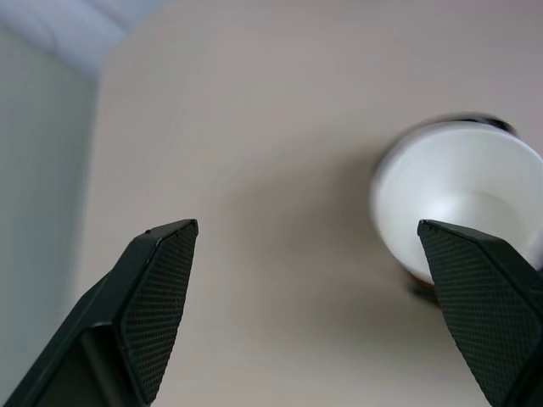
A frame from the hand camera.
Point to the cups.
column 458, row 203
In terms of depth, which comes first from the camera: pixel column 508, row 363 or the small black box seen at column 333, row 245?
I don't see any small black box in this image.
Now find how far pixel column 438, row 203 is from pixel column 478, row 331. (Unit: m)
Straight line: 0.135m.
